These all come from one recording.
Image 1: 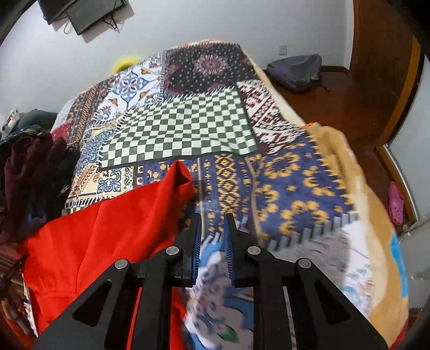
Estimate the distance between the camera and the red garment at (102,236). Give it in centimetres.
I'd say 14.9cm.
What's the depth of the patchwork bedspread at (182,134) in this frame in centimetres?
The patchwork bedspread at (182,134) sits about 27.1cm away.
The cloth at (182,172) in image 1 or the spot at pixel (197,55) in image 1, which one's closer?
Going with the cloth at (182,172) in image 1.
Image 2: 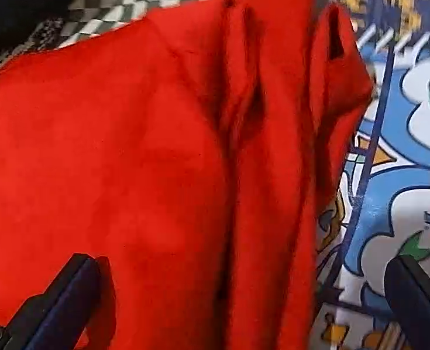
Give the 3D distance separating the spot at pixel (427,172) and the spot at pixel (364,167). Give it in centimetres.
Straight line: 2.5cm.
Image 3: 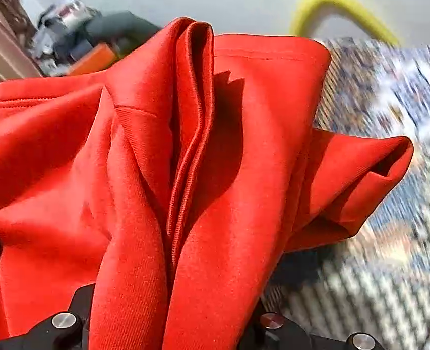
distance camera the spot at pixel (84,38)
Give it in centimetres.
About 133.0cm.
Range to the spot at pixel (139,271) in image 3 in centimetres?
Estimated at 7.3cm.
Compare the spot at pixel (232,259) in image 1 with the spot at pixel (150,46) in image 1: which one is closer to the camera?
Should be the spot at pixel (232,259) in image 1.
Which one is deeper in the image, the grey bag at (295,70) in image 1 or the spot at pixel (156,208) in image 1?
The farther one is the grey bag at (295,70) in image 1.
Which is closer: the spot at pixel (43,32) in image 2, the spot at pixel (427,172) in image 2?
Closer: the spot at pixel (427,172) in image 2
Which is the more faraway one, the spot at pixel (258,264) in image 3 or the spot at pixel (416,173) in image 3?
The spot at pixel (416,173) in image 3, it's more distant.
